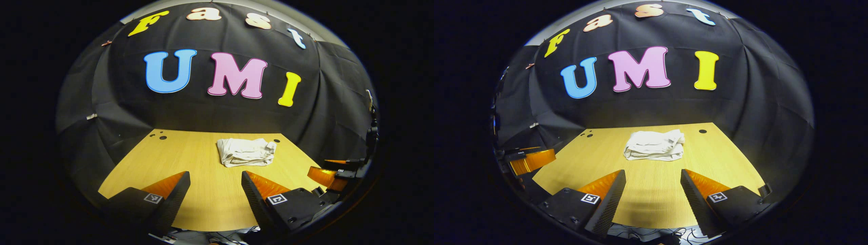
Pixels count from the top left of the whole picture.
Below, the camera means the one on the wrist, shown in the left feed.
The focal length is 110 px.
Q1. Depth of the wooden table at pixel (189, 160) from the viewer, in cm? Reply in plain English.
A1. I'd estimate 49.8 centimetres.

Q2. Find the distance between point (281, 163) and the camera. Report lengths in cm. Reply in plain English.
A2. Depth: 49.1 centimetres.

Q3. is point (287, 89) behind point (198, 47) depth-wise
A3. yes

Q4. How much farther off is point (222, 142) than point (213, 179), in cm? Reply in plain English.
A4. Depth difference is 21.2 centimetres.

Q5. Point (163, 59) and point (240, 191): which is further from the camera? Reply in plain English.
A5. Looks like point (163, 59).

